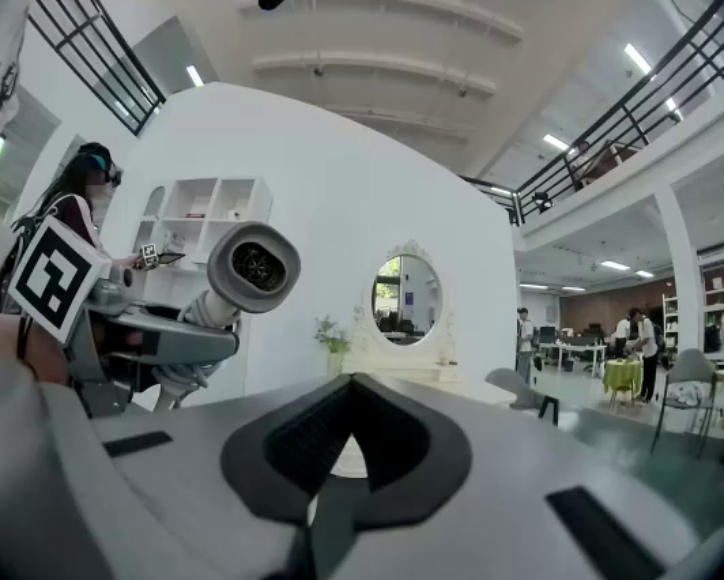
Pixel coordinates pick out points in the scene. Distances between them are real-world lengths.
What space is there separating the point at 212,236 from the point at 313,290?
701 mm

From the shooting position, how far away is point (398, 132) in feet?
13.20

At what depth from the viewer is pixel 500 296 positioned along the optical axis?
4.367ft

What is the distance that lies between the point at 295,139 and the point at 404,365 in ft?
5.85

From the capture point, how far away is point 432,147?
4.27 m

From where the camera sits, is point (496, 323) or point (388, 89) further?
point (388, 89)

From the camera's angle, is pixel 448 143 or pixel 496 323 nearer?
pixel 496 323

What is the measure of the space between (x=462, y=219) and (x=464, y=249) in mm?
227

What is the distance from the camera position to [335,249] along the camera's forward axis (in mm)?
1254

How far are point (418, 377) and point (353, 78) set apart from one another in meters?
5.07

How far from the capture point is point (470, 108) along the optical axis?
10.557 ft

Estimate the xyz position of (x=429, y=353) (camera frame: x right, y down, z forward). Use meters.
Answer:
(0.411, 0.389, 1.219)

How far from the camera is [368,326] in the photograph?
1197 millimetres

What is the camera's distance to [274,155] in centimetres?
129.2

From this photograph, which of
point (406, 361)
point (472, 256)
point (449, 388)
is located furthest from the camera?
point (472, 256)

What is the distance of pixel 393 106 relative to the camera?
351.7cm

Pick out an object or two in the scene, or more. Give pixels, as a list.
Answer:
- hair dryer (255,270)

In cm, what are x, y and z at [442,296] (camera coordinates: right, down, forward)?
(50.3, 4.3, 124.4)
